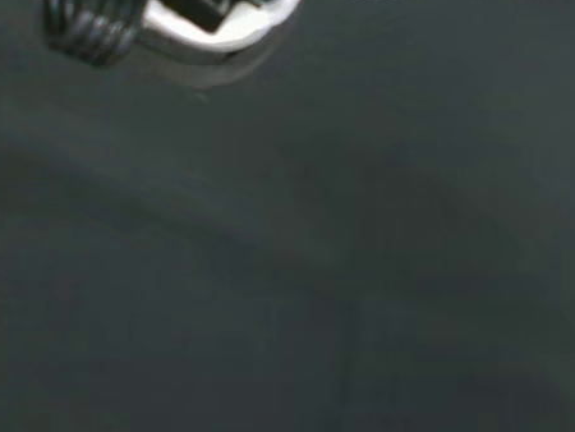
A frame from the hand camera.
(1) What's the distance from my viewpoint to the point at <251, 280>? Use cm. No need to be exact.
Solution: 36 cm
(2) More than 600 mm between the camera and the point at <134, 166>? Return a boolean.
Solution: false
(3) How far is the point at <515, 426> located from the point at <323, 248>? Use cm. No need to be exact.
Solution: 15 cm
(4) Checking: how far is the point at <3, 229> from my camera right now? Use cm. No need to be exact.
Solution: 31 cm
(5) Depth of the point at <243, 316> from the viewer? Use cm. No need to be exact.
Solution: 35 cm
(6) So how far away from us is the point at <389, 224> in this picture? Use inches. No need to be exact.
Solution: 16 in
